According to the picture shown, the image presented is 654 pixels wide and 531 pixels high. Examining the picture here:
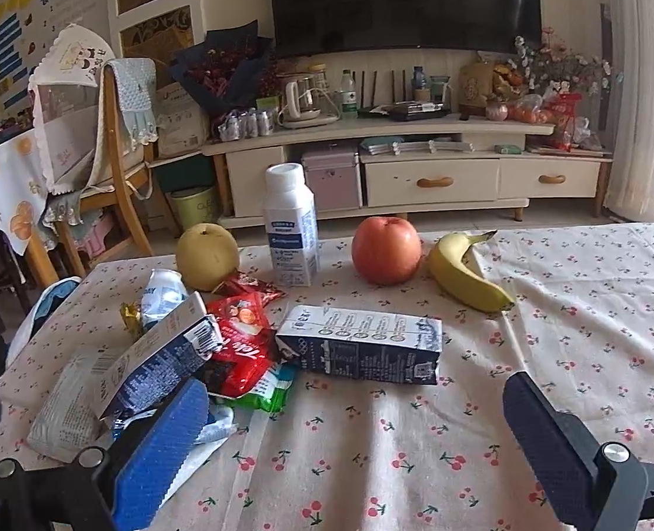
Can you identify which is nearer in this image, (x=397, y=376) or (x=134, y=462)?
(x=134, y=462)

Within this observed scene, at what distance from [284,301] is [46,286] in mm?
1387

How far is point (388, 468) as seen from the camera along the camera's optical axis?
210 millimetres

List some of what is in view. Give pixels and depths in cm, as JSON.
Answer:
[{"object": "cherry-print tablecloth", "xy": [620, 311], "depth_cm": 29.4}, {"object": "dark milk carton", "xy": [361, 343], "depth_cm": 26.8}]

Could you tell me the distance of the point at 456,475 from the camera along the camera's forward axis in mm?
199

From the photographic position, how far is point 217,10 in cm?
131.7

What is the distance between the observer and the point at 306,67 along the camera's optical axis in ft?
4.703

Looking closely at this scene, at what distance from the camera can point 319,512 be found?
19.2 cm

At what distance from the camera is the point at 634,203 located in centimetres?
120.1

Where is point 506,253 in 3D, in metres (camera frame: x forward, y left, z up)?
(0.418, -0.226, 0.017)

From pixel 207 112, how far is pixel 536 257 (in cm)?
144.1

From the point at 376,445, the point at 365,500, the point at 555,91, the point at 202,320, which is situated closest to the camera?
the point at 365,500

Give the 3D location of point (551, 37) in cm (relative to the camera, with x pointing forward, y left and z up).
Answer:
(122.3, -103.1, 110.5)

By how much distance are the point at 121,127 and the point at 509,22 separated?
1688 millimetres

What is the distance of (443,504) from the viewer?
0.183 metres

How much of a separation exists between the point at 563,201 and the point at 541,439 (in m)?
1.891

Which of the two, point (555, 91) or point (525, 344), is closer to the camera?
point (525, 344)

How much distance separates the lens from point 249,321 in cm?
35.1
